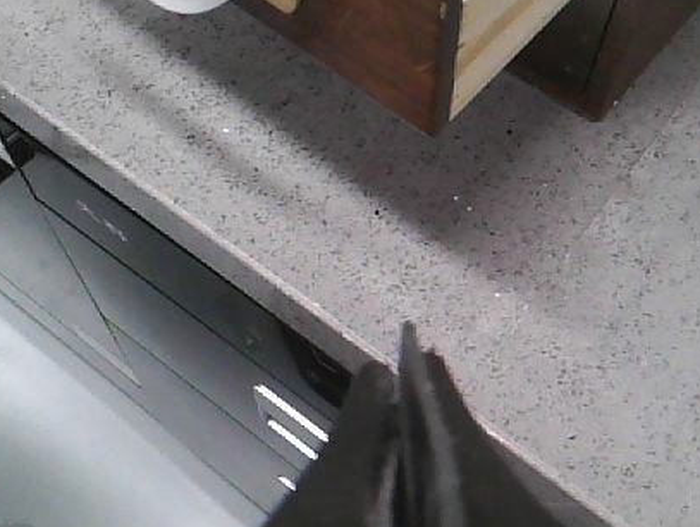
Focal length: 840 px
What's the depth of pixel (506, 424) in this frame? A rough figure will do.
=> 0.36 m.
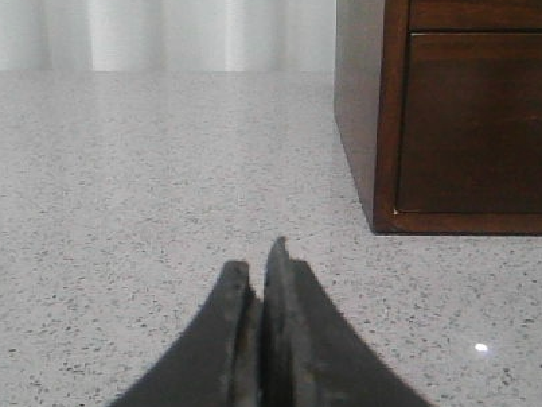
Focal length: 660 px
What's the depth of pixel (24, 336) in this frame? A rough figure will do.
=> 0.29 m.
